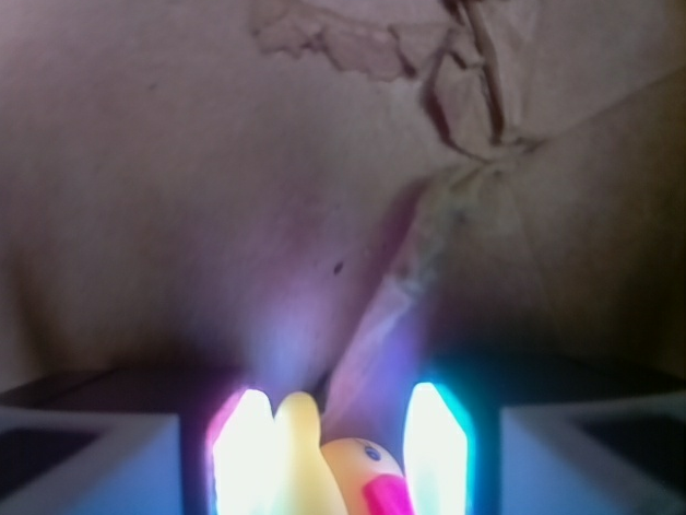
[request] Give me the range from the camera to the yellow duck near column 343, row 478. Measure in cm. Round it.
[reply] 6
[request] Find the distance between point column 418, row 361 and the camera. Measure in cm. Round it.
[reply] 7
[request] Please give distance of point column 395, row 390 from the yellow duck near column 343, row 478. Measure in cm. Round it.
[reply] 2
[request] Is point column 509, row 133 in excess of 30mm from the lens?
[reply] yep
